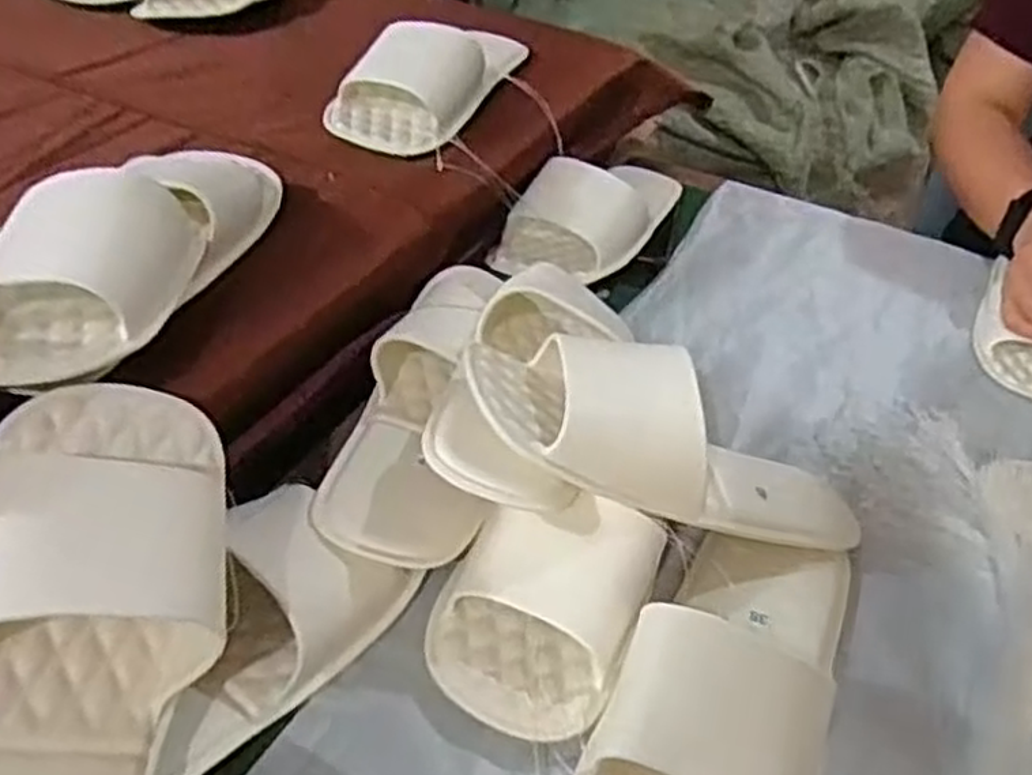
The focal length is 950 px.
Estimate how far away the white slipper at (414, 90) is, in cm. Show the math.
Edges: (324, 126), (529, 51)
True size parallel to the image plane ≈ 17.3 cm
Size in pixels = √((529 − 324)² + (126 − 51)²) = 218 px
Depth = focal length × true size / size in pixels = 950 × 17.3 / 218 = 75.4 cm
